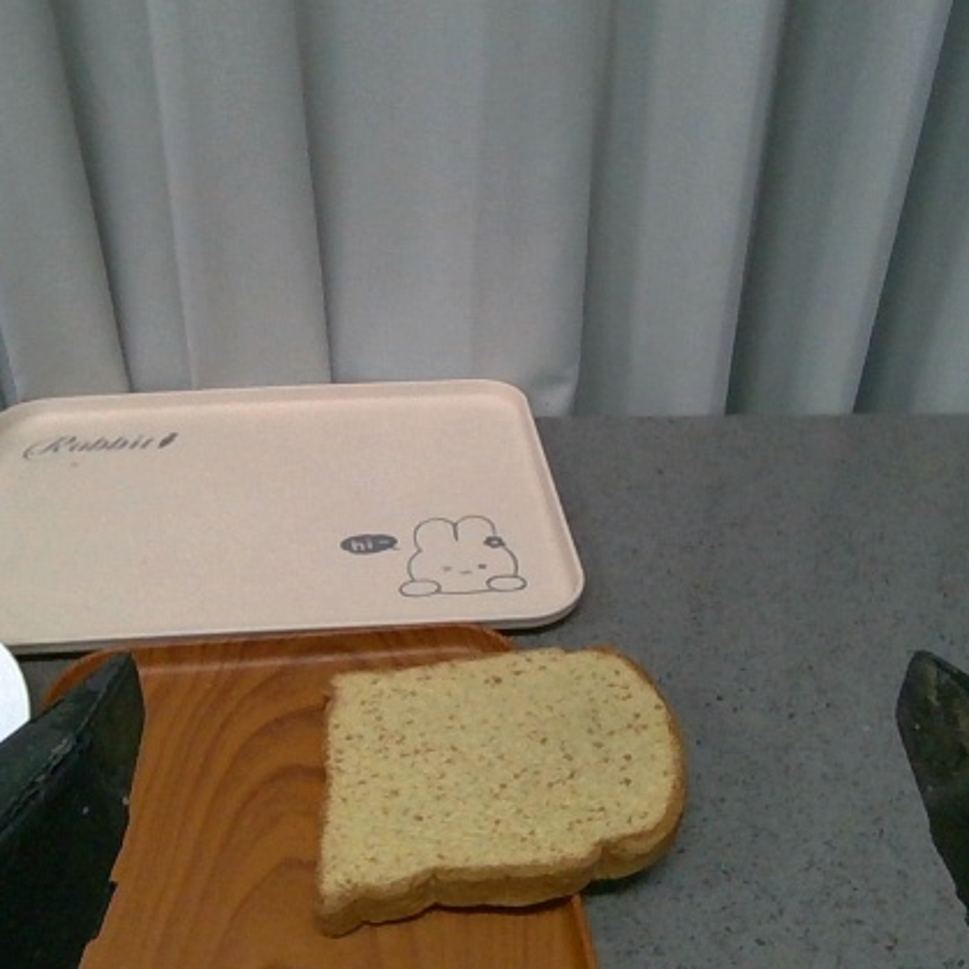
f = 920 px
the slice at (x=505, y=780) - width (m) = 0.14
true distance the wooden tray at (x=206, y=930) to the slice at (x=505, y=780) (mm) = 122
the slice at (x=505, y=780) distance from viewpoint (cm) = 35
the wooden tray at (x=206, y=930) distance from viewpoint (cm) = 33
